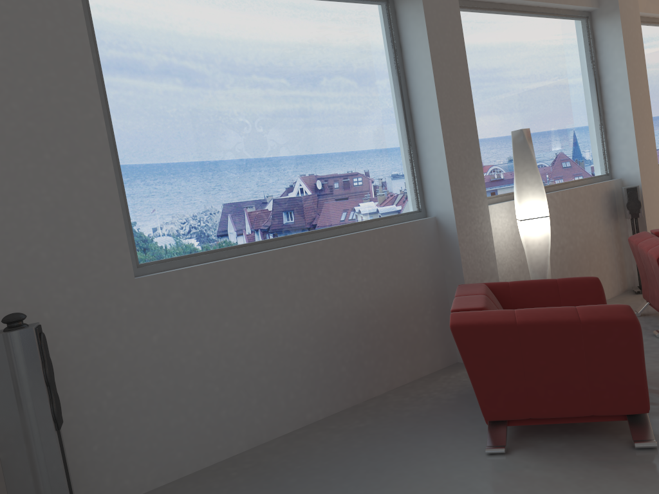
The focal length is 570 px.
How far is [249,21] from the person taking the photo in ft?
12.6

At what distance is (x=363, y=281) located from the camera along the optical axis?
13.6ft

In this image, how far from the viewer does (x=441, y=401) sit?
3.86m

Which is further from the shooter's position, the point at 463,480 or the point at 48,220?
the point at 48,220

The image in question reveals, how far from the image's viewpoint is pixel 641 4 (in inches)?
255

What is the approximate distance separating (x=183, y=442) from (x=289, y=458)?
2.09 ft

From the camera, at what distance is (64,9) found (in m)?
3.07

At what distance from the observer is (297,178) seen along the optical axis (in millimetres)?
4004

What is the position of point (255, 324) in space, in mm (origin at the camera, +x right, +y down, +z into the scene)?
(-474, 495, 3641)

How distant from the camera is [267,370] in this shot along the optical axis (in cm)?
368

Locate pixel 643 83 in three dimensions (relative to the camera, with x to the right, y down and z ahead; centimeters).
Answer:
(333, -174, 605)

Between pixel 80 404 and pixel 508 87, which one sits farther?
pixel 508 87

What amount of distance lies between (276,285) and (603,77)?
4520 millimetres

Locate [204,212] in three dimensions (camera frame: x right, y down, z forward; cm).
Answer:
(-79, -22, 361)

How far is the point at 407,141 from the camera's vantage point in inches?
180

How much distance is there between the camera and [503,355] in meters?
3.00

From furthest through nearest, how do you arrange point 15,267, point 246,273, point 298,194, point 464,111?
point 464,111, point 298,194, point 246,273, point 15,267

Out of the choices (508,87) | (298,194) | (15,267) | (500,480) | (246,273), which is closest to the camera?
(500,480)

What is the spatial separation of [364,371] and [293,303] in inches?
30.9

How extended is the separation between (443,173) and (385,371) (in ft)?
5.15

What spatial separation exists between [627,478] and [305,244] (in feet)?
7.40

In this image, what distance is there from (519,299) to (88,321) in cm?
268
